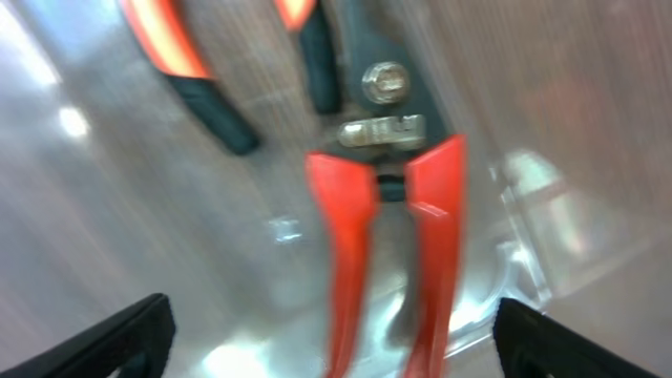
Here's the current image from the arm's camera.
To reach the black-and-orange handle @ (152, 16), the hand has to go left.
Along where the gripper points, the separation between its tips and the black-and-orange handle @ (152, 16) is 38 millimeters.
